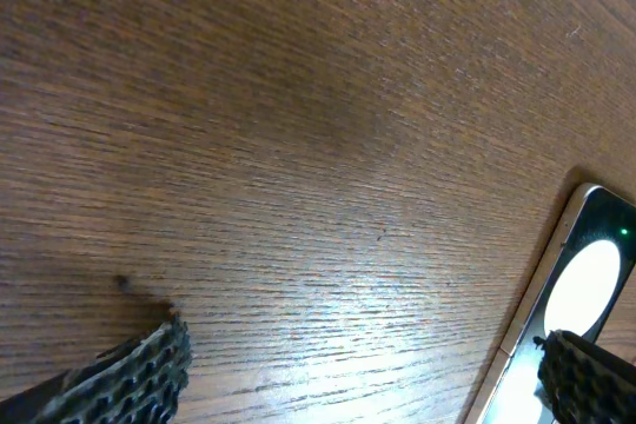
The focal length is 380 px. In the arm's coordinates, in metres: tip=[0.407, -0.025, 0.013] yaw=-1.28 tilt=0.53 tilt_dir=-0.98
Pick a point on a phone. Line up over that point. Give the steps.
Phone: pixel (600, 263)
Going straight down, the gripper lands at: (327, 300)
Gap right in the image ~ 0.135 m
Gap up in the image ~ -0.014 m (as if seen from straight overhead; perspective puts the point's pixel above the landing spot)
Image right, in the arm's axes = (cos(yaw), sin(yaw)) = (cos(-1.28), sin(-1.28)) = (0.287, -0.958)
Image up, in the arm's axes = (-sin(yaw), cos(yaw)) = (0.958, 0.287)
Move = gap right * image right + gap up * image up = 0.135 * (0.287, -0.958) + (-0.014) * (0.958, 0.287) = (0.025, -0.133) m
New position = tip + move = (0.407, -0.025) + (0.025, -0.133) = (0.432, -0.158) m
Distance to move = sqrt(0.025**2 + (-0.133)**2) = 0.135 m
Already lined up (within 0.02 m)? 0.135 >= 0.02, so no
